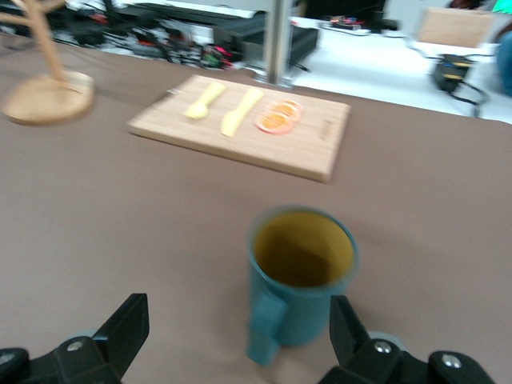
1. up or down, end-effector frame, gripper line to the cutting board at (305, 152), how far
100 mm up
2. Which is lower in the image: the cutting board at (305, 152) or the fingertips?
the fingertips
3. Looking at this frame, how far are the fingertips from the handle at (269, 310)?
53 mm
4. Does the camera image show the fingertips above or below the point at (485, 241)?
below
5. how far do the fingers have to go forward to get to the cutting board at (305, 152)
317 mm
